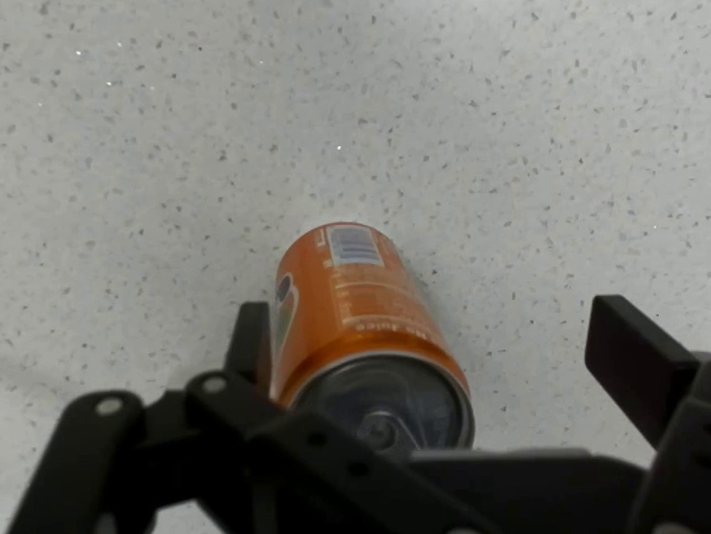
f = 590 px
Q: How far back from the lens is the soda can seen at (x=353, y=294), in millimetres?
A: 184 millimetres
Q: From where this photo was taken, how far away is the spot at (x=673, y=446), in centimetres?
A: 9 centimetres
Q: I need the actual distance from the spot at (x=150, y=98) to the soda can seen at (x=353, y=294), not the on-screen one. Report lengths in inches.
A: 4 inches
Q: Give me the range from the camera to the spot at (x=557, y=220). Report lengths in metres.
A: 0.26 metres
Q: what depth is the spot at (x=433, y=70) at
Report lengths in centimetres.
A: 23 centimetres
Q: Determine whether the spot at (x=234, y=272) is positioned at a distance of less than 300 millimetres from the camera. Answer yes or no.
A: Yes
